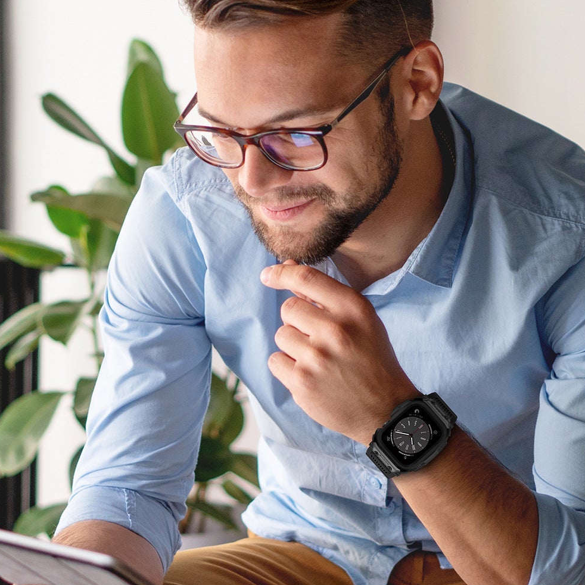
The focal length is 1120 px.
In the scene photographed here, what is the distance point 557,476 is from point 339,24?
0.52m

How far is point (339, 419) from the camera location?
1068mm

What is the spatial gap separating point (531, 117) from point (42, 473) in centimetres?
157

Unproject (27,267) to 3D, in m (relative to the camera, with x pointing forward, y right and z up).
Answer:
(2.79, -0.65, 0.06)

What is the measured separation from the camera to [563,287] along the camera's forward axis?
1.22 m

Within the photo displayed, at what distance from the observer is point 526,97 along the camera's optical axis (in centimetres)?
269

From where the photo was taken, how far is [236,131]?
1.16 metres

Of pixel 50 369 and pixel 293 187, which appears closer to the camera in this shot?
pixel 293 187

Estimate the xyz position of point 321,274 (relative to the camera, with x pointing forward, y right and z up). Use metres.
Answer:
(1.11, 0.03, 0.02)

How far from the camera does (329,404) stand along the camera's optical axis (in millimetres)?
1063

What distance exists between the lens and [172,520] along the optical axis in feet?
4.29

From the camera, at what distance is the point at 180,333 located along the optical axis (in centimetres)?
136

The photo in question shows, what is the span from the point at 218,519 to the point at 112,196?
68cm

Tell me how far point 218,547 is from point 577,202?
622mm

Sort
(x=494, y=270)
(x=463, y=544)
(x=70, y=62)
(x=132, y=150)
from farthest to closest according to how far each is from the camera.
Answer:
(x=70, y=62) > (x=132, y=150) > (x=494, y=270) > (x=463, y=544)

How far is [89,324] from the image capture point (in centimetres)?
283

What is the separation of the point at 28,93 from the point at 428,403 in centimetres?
214

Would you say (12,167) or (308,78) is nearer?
(308,78)

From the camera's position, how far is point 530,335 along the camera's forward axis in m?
1.24

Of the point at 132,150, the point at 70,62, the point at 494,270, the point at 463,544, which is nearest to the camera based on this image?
the point at 463,544

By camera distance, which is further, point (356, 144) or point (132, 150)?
point (132, 150)

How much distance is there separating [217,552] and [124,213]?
991 mm

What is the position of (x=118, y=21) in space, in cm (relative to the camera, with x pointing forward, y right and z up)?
(279, -42, 66)
